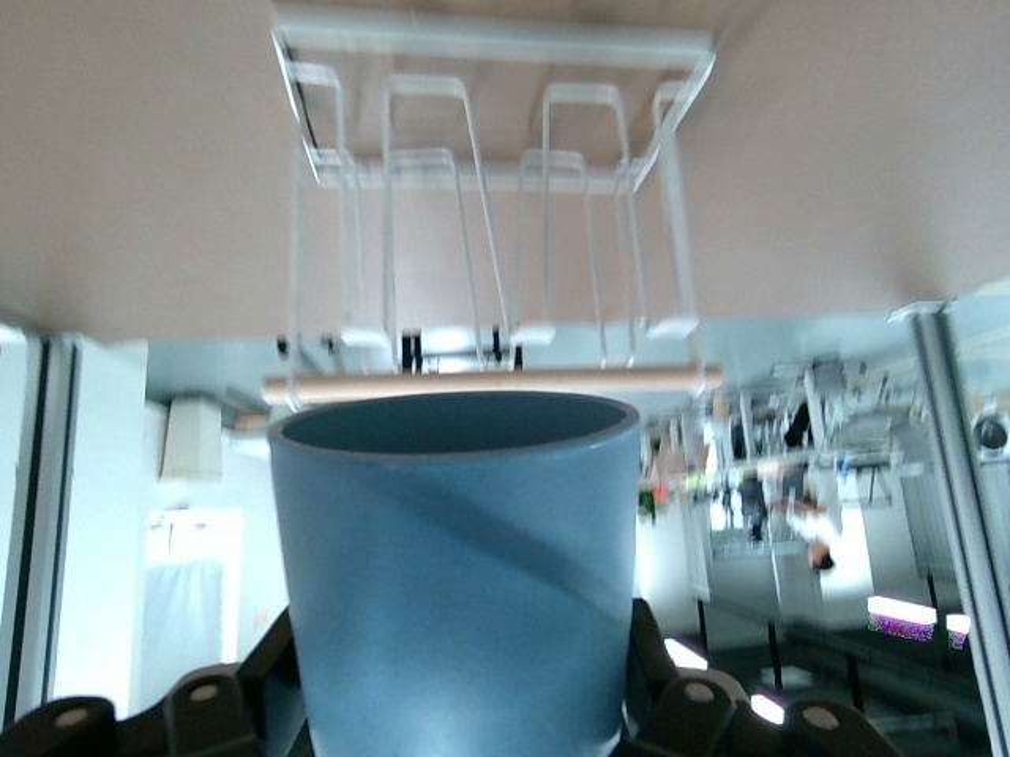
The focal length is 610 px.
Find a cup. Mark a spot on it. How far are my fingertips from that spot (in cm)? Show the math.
Where the fingertips would meet: pixel (471, 616), depth ≈ 16.4 cm
Cup: pixel (458, 568), depth ≈ 9.6 cm
Forward = object depth - fingertip depth = 9.6 - 16.4 = -6.8 cm
Right of the fingertips ≈ 0.2 cm
Down from the fingertips ≈ -3.3 cm
Distance = √(forward² + right² + down²) = √((-6.8)² + 0.2² + (-3.3)²) = 7.6 cm
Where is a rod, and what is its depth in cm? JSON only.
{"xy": [474, 379], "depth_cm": 32.7}
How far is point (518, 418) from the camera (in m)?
0.161
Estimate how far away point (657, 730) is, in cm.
9.3
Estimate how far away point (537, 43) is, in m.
0.312
